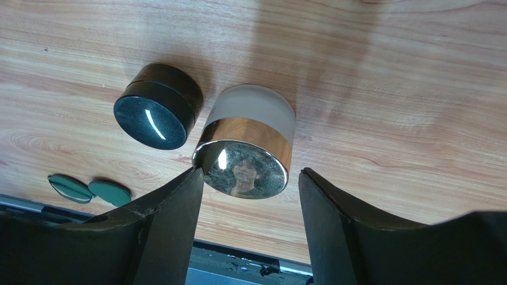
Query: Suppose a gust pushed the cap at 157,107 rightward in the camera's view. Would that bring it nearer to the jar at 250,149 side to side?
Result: yes
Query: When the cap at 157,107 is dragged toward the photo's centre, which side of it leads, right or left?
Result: right
